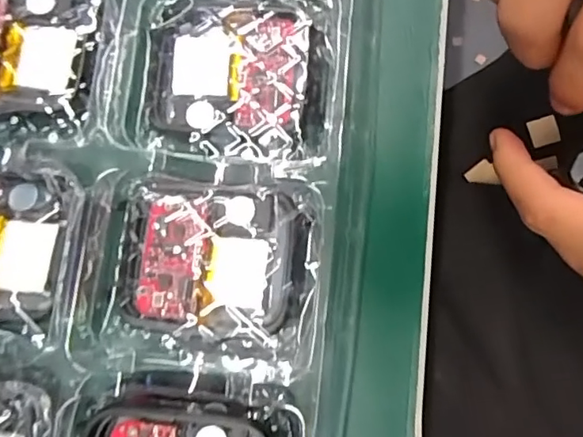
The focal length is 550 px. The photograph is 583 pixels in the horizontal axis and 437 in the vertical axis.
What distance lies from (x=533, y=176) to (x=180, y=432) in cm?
14.5

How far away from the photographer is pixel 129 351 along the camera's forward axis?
0.135 meters

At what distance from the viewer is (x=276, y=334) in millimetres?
136

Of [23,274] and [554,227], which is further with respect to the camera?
[554,227]

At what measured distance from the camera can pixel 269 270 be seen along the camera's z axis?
0.464 ft

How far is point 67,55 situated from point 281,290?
0.278ft

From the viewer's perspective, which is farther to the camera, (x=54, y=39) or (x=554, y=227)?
(x=554, y=227)

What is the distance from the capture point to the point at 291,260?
0.142 metres

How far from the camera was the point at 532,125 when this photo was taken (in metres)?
0.292

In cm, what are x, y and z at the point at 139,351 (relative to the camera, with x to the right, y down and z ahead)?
(-3.5, 3.1, 13.5)

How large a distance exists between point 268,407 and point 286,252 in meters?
0.037

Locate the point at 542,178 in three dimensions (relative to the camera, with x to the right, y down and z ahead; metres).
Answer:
(0.090, -0.014, 0.189)

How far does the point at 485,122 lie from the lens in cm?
29.8

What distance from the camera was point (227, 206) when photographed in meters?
0.141

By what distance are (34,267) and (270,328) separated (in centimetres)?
6.2

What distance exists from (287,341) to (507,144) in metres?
0.127

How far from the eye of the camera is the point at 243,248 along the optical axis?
0.469 feet

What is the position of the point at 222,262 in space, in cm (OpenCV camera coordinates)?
(-1.7, 1.1, 14.3)
